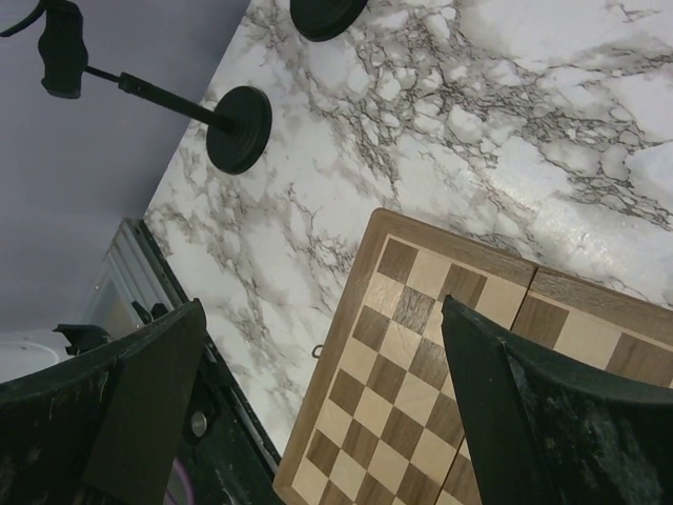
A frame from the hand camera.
<question>camera to the spot at (x=645, y=330) distance pls
Give it in mm.</question>
<answer>238 mm</answer>
<question>Looking at this photo, what's the depth of the spot at (x=578, y=21), in mm?</question>
<answer>303 mm</answer>
<question>When you look at this photo, can you tell me which of the two, the spot at (x=153, y=198) or the spot at (x=128, y=437), is positioned farther away from the camera that took it?</question>
<answer>the spot at (x=153, y=198)</answer>
<question>Pick the farther one: the spot at (x=550, y=425) or the spot at (x=357, y=256).</question>
<answer>the spot at (x=357, y=256)</answer>
<question>Can you tell how far the spot at (x=338, y=305) is from the camera, in mm?</question>
<answer>406 mm</answer>
<question>How much is the distance from the spot at (x=338, y=305) to the spot at (x=578, y=21), in mm?</question>
<answer>304 mm</answer>
